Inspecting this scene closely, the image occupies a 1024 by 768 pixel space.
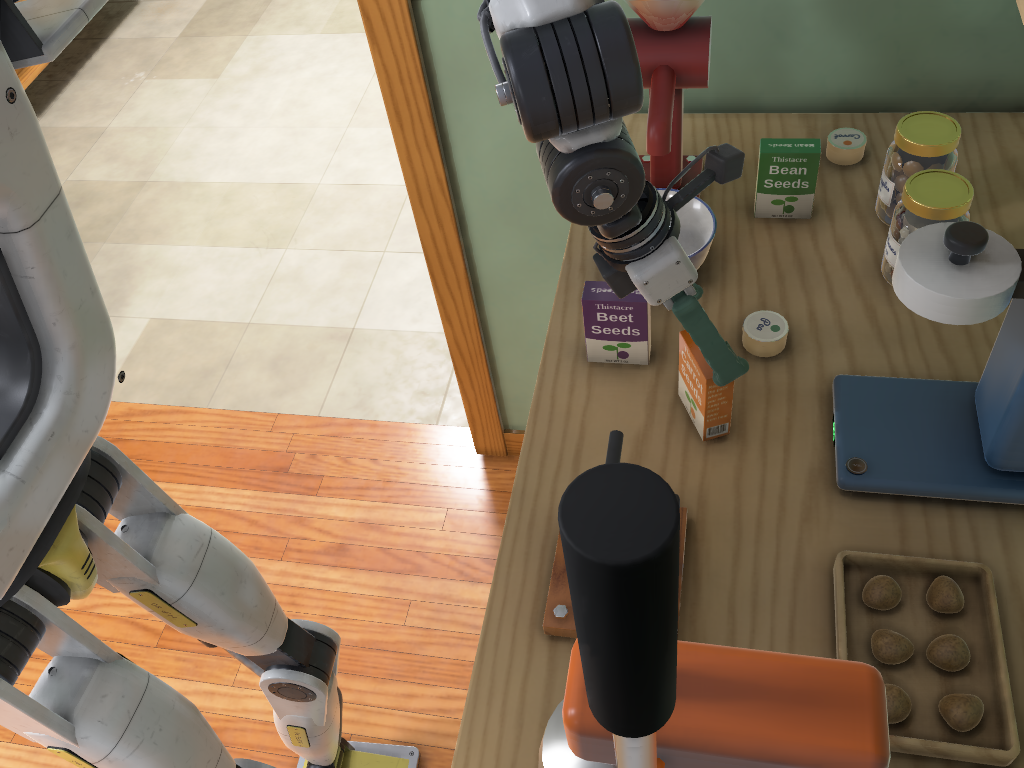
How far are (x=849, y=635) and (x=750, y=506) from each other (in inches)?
6.08

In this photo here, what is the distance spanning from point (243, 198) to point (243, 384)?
805 mm

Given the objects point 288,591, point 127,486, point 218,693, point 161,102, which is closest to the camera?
point 127,486

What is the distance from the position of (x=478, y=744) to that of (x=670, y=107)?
700 mm

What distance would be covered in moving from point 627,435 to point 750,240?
0.339 meters

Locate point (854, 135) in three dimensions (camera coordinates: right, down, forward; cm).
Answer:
(45.3, -32.9, 121.8)

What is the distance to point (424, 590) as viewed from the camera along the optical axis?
6.302 feet

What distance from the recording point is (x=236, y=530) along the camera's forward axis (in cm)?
208.0

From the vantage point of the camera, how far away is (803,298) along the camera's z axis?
1.075 m

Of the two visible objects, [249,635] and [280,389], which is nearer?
[249,635]

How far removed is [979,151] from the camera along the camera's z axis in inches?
47.47

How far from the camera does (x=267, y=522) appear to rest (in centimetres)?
208.4

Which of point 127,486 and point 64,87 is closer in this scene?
point 127,486

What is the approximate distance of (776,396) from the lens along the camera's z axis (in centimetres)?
98.8

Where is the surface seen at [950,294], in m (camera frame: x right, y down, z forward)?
(0.343, -0.070, 0.719)

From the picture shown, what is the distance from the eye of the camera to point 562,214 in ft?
2.289

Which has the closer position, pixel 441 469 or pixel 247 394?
pixel 441 469

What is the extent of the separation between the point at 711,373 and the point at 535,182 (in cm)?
72.3

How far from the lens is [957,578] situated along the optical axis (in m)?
0.822

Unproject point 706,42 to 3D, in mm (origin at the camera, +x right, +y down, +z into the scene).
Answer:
(219, -385, 1037)

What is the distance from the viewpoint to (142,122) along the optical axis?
3.279 meters

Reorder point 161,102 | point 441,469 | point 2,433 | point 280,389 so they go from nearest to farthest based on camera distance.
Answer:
point 2,433
point 441,469
point 280,389
point 161,102

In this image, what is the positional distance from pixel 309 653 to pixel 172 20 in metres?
3.319
